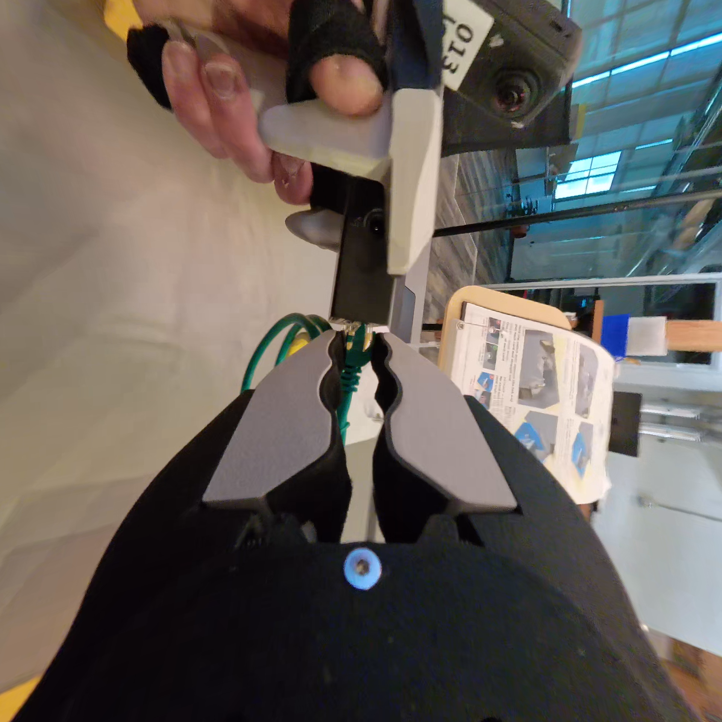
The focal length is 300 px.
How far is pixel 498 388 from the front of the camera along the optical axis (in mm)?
470

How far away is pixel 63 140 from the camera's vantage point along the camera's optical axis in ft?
0.671

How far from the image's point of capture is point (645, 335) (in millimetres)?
1391

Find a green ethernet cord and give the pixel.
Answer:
[351,371]

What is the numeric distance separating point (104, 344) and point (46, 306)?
1.59 inches

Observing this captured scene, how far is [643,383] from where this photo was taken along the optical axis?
3.200 metres

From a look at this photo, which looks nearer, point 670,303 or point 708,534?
point 708,534

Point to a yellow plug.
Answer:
(299, 346)

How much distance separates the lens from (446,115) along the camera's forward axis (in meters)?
1.076

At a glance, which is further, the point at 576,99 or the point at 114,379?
the point at 576,99

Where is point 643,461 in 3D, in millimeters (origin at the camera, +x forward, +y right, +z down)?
(3558, 3319, 1181)

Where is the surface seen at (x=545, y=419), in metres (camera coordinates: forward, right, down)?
(0.487, 0.297, 0.093)

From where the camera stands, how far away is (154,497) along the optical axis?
0.063 metres

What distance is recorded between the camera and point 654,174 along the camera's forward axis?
479.3cm

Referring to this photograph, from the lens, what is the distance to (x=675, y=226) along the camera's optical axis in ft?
13.291

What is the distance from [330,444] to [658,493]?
504.3 cm

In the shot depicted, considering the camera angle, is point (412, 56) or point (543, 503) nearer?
point (543, 503)

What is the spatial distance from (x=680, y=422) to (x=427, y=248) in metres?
4.411

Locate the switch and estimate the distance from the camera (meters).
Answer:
(361, 281), 0.122 meters
